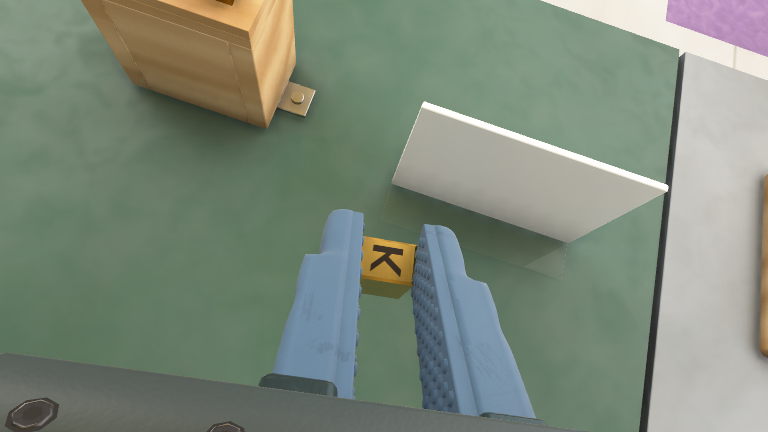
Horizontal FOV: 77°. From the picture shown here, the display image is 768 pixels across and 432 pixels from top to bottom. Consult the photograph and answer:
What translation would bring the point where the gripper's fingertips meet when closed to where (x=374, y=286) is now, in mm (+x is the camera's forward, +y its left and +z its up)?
(2, 4, -13)

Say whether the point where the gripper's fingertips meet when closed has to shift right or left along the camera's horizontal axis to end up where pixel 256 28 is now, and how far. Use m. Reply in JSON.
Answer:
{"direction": "left", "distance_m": 0.069}

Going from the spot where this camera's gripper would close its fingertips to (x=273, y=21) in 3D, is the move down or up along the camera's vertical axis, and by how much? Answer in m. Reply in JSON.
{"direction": "up", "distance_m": 0.122}

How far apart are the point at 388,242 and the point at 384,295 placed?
1.02 inches

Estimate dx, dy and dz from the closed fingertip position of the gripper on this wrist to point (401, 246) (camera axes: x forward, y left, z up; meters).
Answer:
(-0.003, -0.004, 0.000)

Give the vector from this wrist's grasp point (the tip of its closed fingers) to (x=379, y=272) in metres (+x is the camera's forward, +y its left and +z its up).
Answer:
(-0.007, 0.002, -0.008)

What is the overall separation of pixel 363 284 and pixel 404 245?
0.018 meters

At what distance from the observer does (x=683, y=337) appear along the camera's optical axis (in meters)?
0.341

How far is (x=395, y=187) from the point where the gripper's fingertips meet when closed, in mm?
197

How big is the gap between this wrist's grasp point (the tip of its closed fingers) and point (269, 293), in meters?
0.181

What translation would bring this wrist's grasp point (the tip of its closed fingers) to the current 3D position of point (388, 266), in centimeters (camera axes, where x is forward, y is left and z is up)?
(-0.6, 0.0, -0.6)

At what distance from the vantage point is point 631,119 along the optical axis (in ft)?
1.291

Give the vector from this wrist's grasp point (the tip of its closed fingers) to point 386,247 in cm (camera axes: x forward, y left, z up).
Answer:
(-0.4, 0.0, 0.0)

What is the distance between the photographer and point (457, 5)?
40.6 centimetres

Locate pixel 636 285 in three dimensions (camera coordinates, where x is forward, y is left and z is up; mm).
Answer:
(348, -181, -50)

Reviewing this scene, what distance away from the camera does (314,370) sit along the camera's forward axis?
0.084 meters

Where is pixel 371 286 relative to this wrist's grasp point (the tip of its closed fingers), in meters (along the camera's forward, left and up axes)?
(0.003, 0.005, -0.013)

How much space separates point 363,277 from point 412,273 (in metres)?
0.015

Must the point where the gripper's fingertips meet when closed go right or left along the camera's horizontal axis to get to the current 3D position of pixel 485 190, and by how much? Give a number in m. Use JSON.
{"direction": "right", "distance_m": 0.063}

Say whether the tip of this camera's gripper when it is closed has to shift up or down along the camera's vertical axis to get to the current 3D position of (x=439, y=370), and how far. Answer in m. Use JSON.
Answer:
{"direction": "down", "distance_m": 0.023}
